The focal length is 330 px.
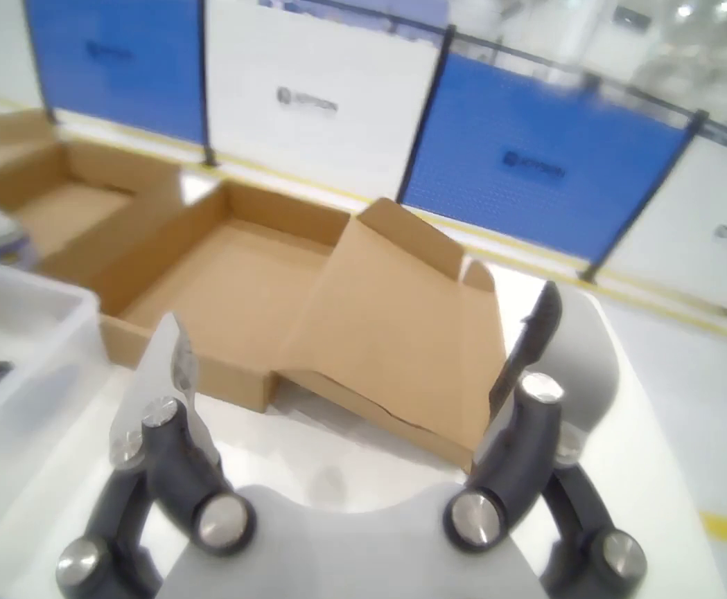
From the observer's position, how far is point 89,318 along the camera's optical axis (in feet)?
0.83

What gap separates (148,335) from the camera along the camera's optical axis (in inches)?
11.16

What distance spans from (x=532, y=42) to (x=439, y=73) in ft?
1.75

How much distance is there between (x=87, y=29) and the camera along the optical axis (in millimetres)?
2090

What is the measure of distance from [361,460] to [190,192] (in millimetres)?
434

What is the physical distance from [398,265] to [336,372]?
0.741 ft

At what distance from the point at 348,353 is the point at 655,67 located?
8.320 ft

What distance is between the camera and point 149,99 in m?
2.33

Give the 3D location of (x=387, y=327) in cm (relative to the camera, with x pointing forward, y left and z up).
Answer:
(38.4, -2.5, -3.4)

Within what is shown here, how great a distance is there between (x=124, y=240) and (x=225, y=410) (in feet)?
0.76

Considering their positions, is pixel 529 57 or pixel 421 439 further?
pixel 529 57

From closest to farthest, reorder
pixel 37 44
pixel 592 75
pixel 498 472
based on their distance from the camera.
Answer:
pixel 498 472 < pixel 592 75 < pixel 37 44

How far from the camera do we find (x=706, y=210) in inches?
81.11

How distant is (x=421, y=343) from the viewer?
1.299 ft

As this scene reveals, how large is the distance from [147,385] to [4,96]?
4.34 meters

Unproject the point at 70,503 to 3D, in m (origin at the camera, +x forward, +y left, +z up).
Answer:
(0.237, 0.226, -0.157)

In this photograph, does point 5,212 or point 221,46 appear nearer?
point 5,212

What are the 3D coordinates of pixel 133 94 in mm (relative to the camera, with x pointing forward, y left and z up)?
(2326, 1710, 1518)

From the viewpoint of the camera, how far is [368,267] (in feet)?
1.46

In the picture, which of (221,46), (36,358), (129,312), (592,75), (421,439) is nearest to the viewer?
(36,358)

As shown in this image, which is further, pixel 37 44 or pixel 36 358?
pixel 37 44

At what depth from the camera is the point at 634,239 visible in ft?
7.47

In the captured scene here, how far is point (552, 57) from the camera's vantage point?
1801 millimetres
